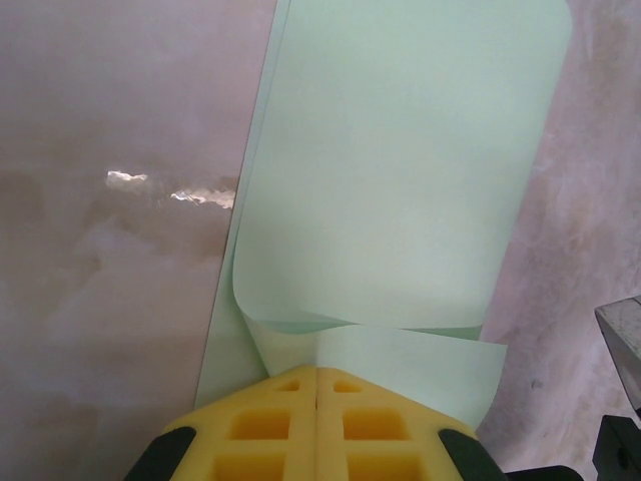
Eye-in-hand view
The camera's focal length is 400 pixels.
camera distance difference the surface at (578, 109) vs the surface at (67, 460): 9.0 cm
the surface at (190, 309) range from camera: 7.4 cm
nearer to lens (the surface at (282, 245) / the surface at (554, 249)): the surface at (282, 245)
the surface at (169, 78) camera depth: 6.4 cm
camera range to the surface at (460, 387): 13.9 cm
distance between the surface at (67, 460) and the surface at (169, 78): 6.6 cm
